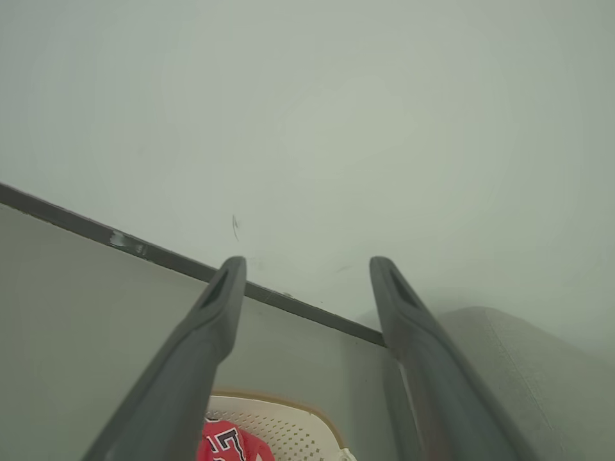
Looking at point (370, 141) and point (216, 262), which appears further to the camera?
point (216, 262)

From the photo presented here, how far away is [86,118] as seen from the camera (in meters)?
0.505

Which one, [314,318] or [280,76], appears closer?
[280,76]

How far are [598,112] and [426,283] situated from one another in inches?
18.29

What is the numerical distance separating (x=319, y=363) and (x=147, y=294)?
1.312 feet

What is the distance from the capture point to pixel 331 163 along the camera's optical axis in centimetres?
55.8

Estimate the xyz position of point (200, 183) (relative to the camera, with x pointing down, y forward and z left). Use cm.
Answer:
(-8.8, 58.3, 19.7)

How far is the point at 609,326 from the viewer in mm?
851

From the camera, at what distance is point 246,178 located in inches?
22.75

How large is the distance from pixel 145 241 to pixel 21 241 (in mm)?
203

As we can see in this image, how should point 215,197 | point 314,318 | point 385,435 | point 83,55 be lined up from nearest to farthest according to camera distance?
point 83,55 → point 215,197 → point 385,435 → point 314,318

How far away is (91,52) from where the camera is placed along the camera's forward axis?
1.462ft

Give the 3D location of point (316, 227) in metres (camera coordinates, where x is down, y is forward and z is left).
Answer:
(-0.007, 0.647, -0.020)

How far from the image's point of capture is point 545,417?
17.93 inches

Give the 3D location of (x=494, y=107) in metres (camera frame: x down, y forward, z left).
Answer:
(-0.201, 0.494, -0.307)

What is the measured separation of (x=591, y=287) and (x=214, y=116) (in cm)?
95.2

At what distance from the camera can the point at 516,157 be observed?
54.7 centimetres

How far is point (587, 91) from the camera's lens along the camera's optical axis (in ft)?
1.551

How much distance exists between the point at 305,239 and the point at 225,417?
13.78 inches

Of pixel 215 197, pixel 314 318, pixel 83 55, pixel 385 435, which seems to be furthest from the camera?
pixel 314 318

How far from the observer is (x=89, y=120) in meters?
0.508

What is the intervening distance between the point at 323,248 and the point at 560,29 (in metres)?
0.535

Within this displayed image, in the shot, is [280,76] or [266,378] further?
[266,378]
